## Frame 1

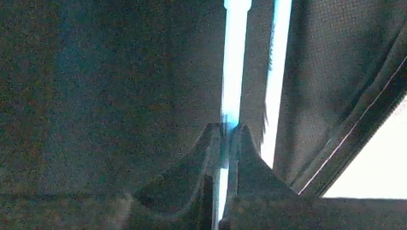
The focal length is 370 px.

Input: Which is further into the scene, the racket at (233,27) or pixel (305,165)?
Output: pixel (305,165)
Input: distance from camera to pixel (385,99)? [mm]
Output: 149
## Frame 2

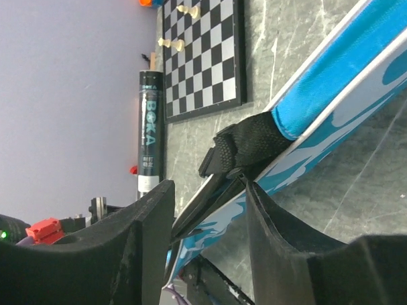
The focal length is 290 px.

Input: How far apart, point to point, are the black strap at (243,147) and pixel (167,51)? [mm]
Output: 636
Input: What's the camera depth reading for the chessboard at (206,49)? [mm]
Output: 563
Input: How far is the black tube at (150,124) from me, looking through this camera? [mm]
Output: 763
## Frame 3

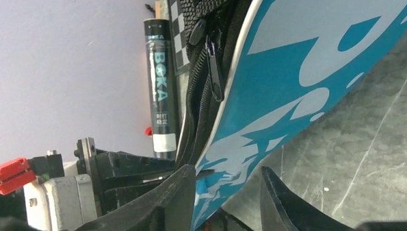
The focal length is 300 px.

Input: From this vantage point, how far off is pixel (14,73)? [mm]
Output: 746
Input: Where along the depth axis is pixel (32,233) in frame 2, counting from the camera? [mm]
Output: 212
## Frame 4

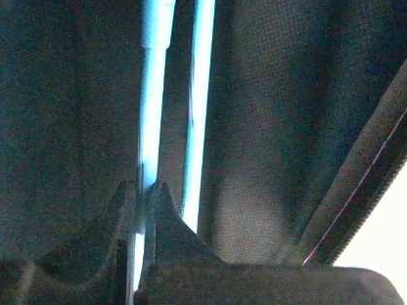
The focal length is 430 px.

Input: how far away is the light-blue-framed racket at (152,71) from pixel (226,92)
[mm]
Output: 56
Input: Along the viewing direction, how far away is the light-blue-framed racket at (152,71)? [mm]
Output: 127
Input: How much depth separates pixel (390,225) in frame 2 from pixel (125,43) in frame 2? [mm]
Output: 560
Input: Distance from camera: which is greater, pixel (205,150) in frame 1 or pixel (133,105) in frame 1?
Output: pixel (133,105) in frame 1
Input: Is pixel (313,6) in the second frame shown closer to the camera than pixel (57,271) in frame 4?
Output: No
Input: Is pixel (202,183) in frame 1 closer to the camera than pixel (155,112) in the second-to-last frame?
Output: Yes
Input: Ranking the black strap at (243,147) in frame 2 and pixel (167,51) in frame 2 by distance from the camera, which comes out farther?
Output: pixel (167,51) in frame 2
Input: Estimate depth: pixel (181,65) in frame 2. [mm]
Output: 657
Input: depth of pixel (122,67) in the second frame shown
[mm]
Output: 861
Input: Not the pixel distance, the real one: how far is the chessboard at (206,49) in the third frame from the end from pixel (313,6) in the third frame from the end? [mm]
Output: 237
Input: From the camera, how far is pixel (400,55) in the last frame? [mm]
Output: 148
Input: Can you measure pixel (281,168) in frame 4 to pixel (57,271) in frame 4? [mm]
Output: 125
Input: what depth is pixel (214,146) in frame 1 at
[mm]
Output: 120
